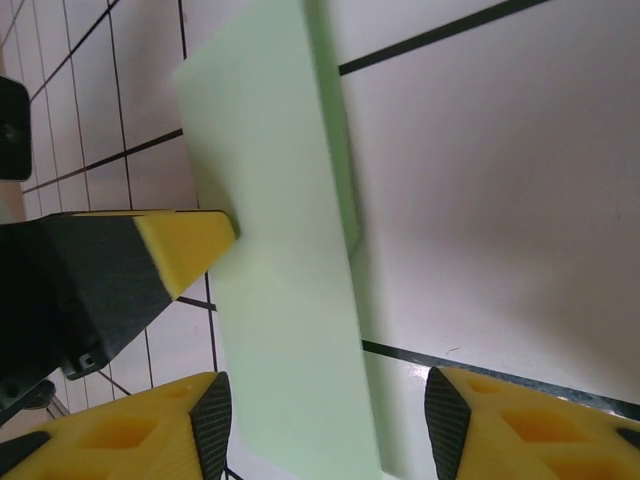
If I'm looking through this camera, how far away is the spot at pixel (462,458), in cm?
7.2

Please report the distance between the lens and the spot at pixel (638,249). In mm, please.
88

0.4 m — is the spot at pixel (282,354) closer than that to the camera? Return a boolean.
True

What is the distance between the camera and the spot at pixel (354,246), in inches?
5.7

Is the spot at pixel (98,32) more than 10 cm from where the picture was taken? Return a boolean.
True

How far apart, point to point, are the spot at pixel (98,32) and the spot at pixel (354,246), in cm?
28.3

